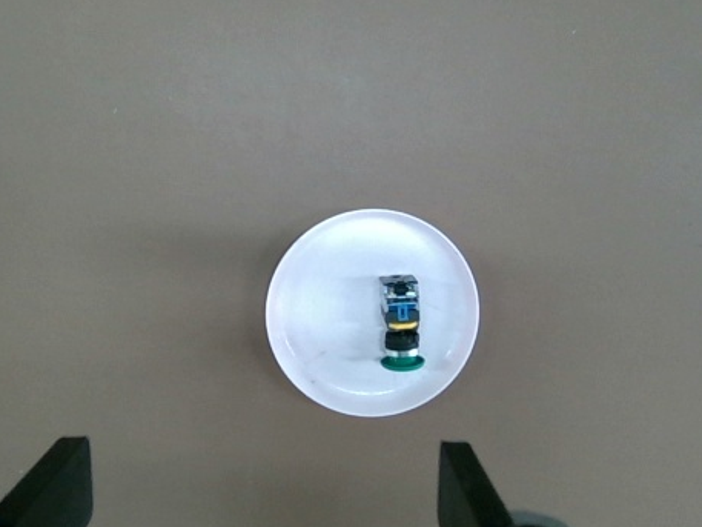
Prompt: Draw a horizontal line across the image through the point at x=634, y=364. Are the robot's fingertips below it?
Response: yes

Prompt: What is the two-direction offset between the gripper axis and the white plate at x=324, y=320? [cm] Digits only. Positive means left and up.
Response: [-3, -6]

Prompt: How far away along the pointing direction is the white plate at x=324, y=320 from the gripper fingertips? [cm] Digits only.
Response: 36

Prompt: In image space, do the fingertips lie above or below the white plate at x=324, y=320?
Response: below

